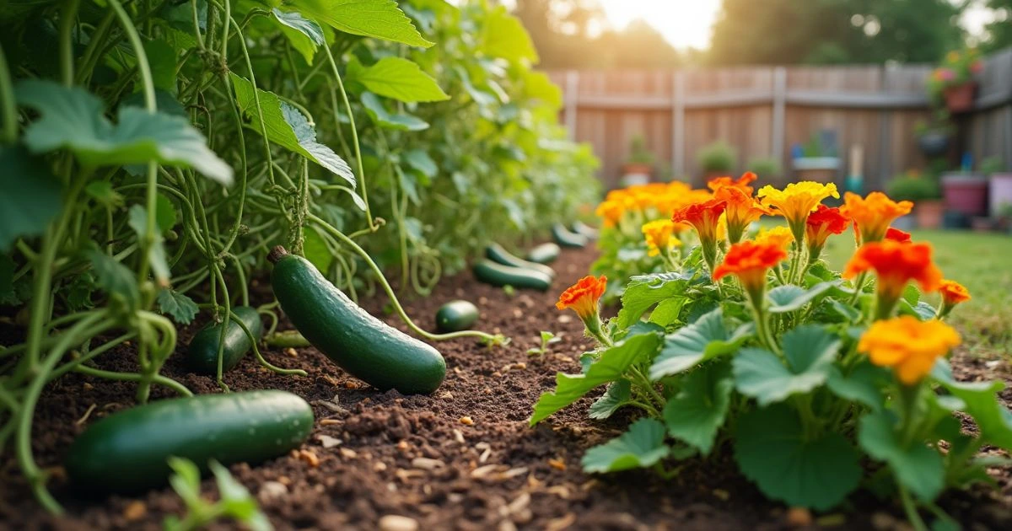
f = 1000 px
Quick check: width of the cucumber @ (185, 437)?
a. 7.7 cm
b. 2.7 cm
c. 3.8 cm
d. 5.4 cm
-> d.
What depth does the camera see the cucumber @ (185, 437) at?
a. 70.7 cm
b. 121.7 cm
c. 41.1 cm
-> a.
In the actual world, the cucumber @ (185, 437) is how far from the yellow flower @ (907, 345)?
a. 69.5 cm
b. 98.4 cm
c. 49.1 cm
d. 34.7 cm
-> c.
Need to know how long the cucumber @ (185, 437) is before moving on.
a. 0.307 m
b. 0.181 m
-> b.
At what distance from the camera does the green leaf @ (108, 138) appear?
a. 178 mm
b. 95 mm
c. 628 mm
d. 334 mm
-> c.
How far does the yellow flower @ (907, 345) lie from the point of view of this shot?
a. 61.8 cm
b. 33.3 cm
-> a.
